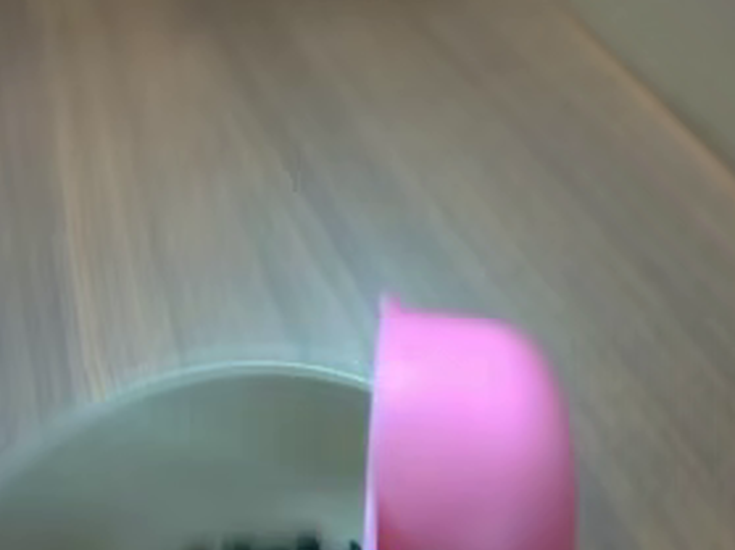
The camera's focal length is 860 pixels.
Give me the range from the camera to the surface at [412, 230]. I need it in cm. Around 45.0 cm
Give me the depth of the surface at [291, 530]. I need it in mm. Around 295 mm
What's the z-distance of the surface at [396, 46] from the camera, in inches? Around 22.6 in
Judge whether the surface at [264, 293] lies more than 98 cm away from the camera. No
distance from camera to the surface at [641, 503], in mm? Around 337 mm
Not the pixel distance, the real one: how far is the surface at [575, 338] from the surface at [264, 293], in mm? Around 152 mm
